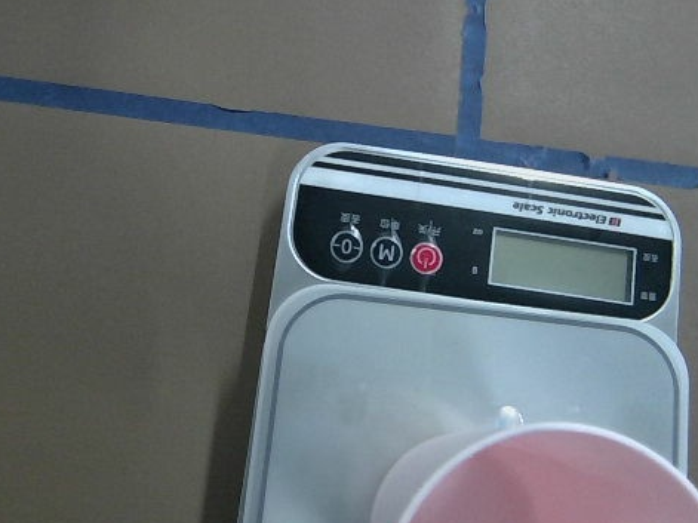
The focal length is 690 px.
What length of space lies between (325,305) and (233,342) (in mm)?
49

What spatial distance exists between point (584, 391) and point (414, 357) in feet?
0.194

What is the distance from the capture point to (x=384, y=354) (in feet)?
0.758

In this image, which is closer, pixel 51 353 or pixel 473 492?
pixel 473 492

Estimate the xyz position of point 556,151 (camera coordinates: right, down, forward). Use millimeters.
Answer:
(85, -45, 282)

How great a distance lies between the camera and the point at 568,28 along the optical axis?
29.0 centimetres

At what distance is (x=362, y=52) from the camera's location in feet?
0.919

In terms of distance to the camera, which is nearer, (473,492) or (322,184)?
(473,492)

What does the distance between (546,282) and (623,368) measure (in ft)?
0.129

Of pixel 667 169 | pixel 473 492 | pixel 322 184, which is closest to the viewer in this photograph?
pixel 473 492

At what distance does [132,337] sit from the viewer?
0.845 ft

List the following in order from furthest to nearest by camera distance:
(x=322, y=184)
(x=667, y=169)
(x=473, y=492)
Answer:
1. (x=667, y=169)
2. (x=322, y=184)
3. (x=473, y=492)

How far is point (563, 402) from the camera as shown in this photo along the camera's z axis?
0.769 ft

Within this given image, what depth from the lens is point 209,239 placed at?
0.868 feet

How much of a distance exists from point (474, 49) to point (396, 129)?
4.9 cm

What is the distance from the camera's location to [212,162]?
269mm

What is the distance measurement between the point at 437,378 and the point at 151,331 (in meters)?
0.108

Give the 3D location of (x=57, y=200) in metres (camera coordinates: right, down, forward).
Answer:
(-0.112, -0.023, 0.261)

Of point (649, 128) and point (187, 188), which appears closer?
point (187, 188)

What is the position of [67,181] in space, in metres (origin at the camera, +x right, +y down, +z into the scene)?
(-0.108, -0.031, 0.263)

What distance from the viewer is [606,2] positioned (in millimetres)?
293

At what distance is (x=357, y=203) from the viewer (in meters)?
0.251
